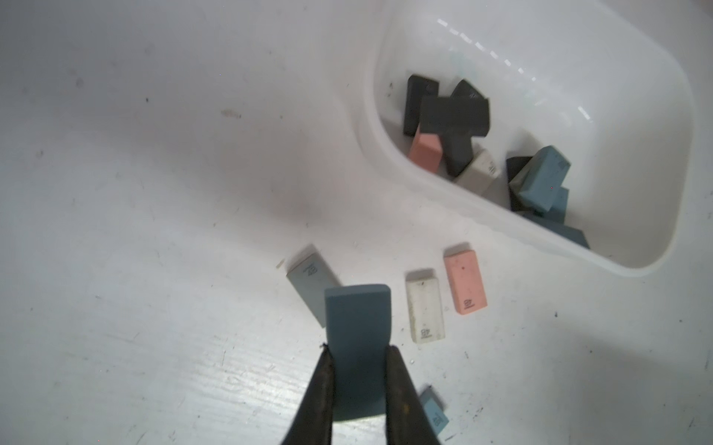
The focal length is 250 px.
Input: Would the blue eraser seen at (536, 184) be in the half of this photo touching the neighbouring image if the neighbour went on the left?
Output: No
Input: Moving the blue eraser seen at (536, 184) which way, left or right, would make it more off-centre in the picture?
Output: Right
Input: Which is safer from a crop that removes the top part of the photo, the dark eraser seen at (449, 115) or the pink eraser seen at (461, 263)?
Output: The pink eraser
